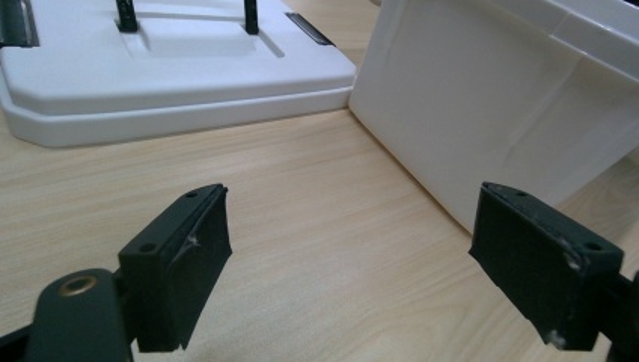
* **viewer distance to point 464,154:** 20.8 cm.
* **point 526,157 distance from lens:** 18.0 cm.
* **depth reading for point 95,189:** 17.2 cm.
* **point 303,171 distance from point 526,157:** 13.3 cm.
